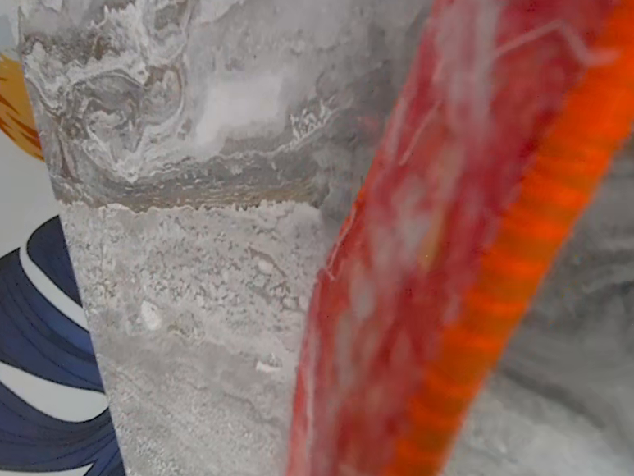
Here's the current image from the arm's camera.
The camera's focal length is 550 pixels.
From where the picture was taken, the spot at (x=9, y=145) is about 23.5 cm away.
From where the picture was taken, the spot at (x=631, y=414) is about 10.3 cm away.
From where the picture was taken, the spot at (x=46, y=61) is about 19.7 cm away.
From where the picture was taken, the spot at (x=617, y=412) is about 10.5 cm away.
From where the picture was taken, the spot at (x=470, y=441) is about 12.6 cm away.
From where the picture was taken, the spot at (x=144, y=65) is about 16.2 cm away.
